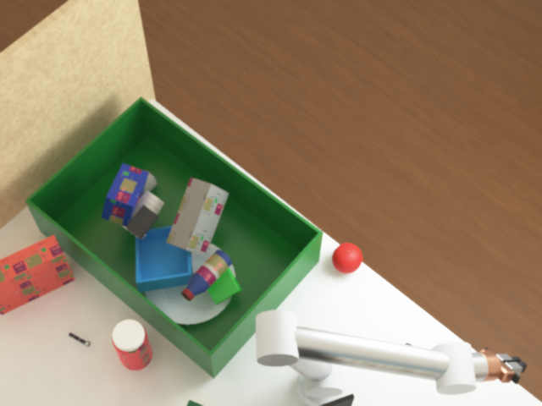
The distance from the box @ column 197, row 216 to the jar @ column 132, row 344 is 1.1 feet.
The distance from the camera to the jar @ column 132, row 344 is 6.5 feet.
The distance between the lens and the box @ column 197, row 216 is 6.9 feet.
